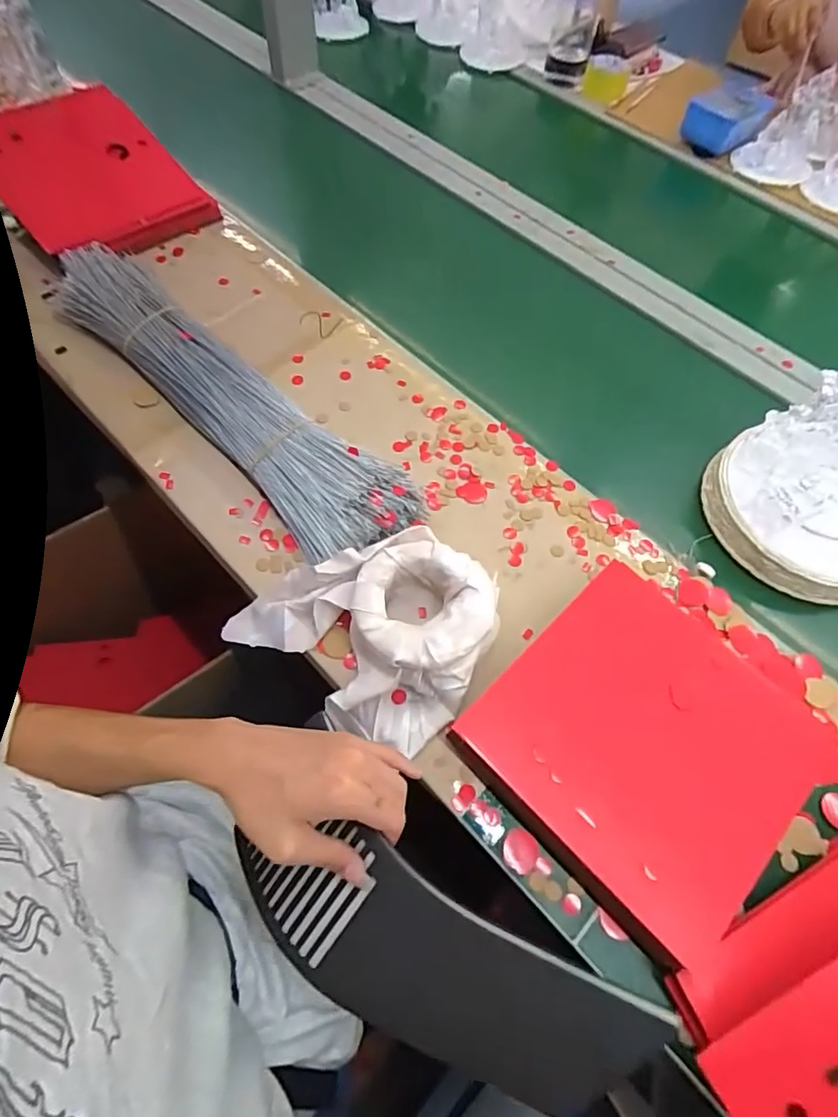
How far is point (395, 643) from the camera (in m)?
0.454
